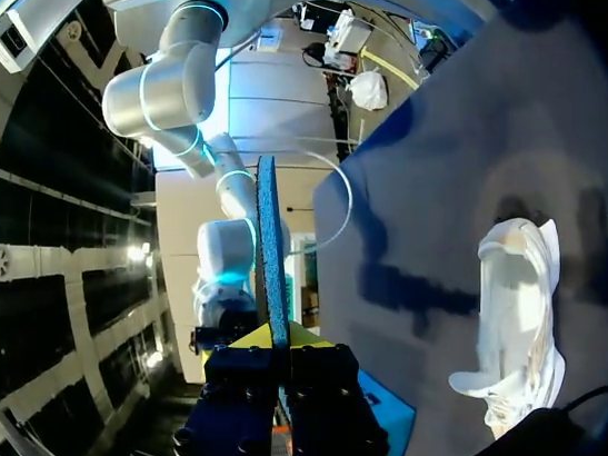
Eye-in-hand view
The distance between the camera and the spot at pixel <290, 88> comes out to 2.30 metres.
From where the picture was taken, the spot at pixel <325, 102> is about 2.40 metres away.
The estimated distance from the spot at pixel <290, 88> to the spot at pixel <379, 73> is 1.14 metres.
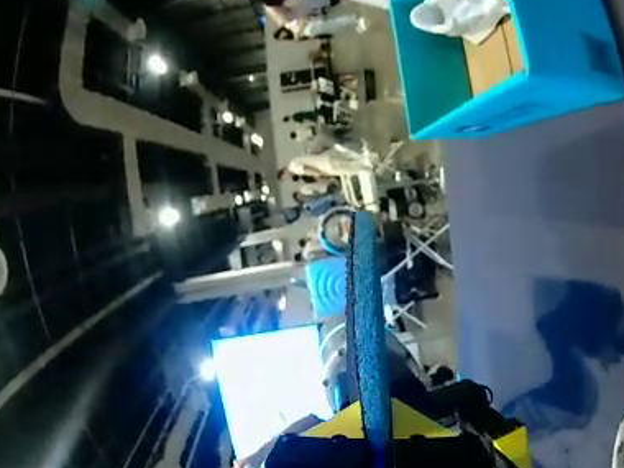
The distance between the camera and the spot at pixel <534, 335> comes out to 0.47 metres.
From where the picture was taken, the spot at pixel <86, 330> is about 4.38 metres away.
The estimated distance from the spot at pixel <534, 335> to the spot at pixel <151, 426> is 6.51 metres.
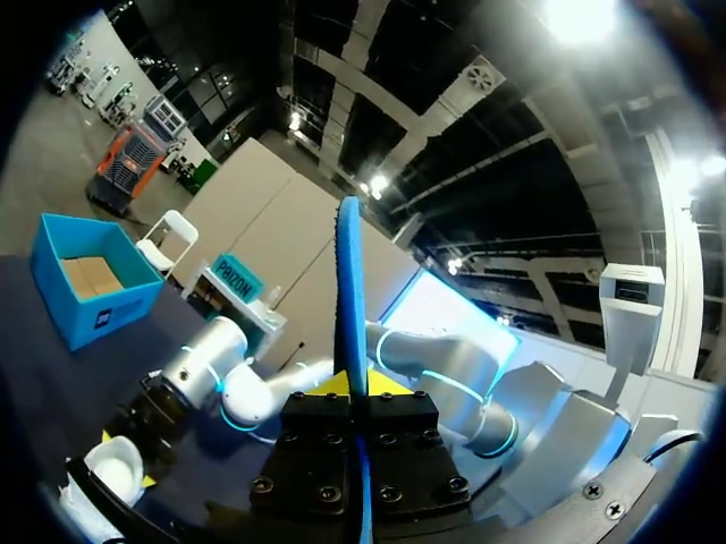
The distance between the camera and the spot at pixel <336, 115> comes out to 5.80 metres.
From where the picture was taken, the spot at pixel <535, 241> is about 4.96 metres away.
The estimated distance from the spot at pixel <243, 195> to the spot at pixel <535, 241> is 6.39 metres.
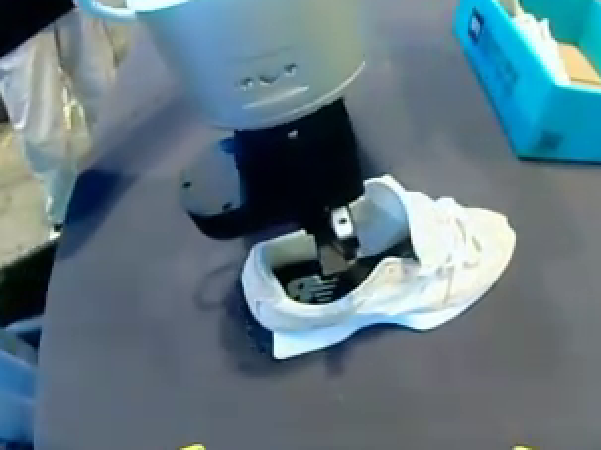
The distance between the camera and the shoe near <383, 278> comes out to 0.33 metres.
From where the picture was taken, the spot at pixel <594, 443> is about 0.31 metres away.
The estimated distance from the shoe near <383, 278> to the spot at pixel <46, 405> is 0.40 metres.
